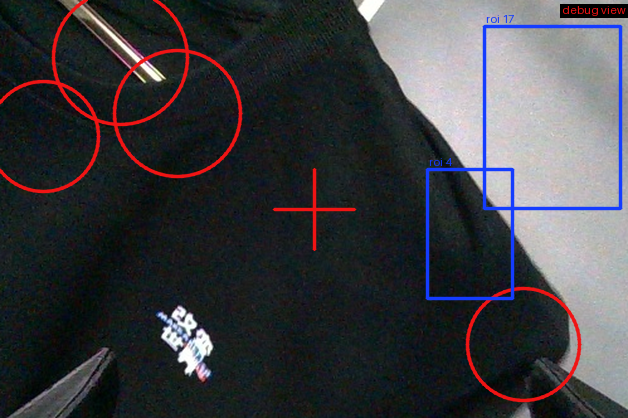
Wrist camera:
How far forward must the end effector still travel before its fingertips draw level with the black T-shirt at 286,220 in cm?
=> 11.7 cm
